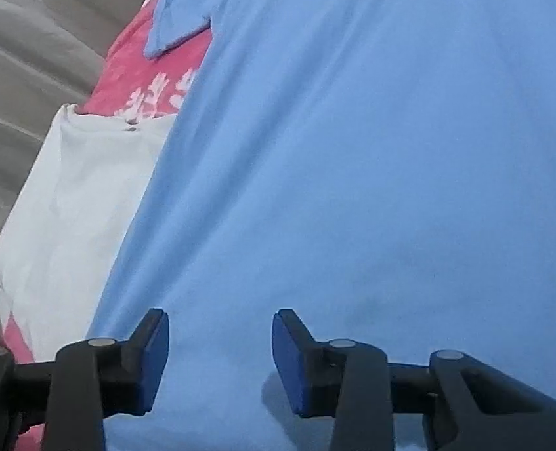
Prompt: Give me the depth of the spot at pixel (540,224).
Response: 0.144 m

Prompt: Which sits closer to the camera, the spot at pixel (10,62) or the spot at pixel (484,350), in this frame?
Response: The spot at pixel (484,350)

Prompt: Need the closer of the spot at pixel (95,366) and the spot at pixel (440,196) to the camera.
Response: The spot at pixel (95,366)

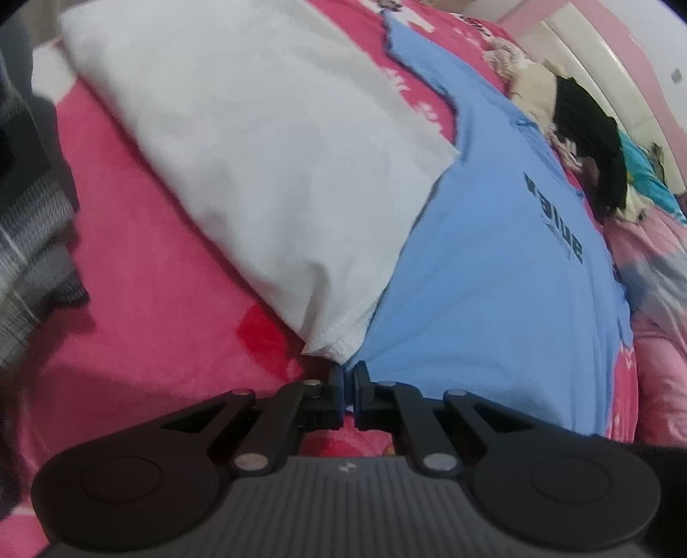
Prompt: Give me the depth of the spot at pixel (181,143).
Response: 0.136 m

Prompt: Which sits closer to the camera, the spot at pixel (265,384) or the spot at pixel (445,240), in this frame?
Response: The spot at pixel (265,384)

Prompt: Need the closer of the spot at pixel (612,234) and the spot at pixel (451,368) to the camera.
Response: The spot at pixel (451,368)

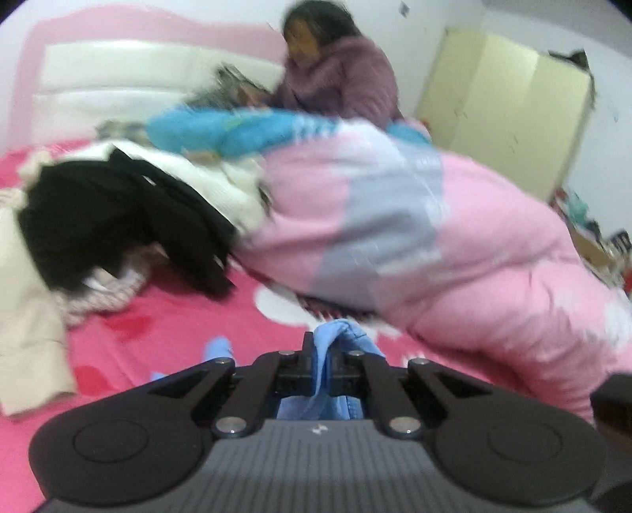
Prompt: Give me the depth of the spot at pixel (472,245).
Response: 0.368 m

Prompt: Which sits closer to the camera, the spot at pixel (444,268) or the spot at pixel (195,58), in this frame?
Response: The spot at pixel (444,268)

Prompt: Need the closer of the spot at pixel (299,18) and the spot at pixel (548,110) to the camera.
Response: The spot at pixel (299,18)

